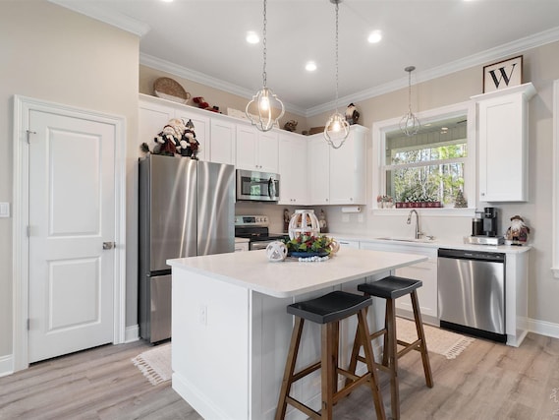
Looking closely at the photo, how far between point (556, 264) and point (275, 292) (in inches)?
127

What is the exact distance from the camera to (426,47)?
131 inches

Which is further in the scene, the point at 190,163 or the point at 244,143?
the point at 244,143

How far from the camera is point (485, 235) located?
129 inches

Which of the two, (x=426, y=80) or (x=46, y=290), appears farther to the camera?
(x=426, y=80)

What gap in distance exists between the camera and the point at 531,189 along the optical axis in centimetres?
314

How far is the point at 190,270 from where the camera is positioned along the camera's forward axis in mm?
1949

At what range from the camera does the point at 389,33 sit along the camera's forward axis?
121 inches

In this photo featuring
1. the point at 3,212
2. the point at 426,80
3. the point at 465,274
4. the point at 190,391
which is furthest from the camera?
the point at 426,80

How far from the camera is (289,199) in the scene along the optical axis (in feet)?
15.9

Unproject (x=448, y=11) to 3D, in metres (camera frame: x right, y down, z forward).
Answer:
(1.49, -1.74, 2.70)

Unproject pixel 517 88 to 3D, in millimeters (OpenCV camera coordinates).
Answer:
(2344, -1200, 2998)

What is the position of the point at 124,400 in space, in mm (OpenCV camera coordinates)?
(-998, 1229, 2058)

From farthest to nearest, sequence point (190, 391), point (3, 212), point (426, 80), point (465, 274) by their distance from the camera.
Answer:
point (426, 80) → point (465, 274) → point (3, 212) → point (190, 391)

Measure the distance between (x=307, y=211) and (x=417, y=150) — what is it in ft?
8.48

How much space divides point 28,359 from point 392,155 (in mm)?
4509

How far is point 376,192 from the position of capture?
4.47m

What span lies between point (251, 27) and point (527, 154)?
3053mm

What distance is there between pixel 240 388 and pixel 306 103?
4.47 metres

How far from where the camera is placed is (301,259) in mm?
2090

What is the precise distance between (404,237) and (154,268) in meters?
3.05

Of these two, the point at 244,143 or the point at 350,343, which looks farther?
the point at 244,143

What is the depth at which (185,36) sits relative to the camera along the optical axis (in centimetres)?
321
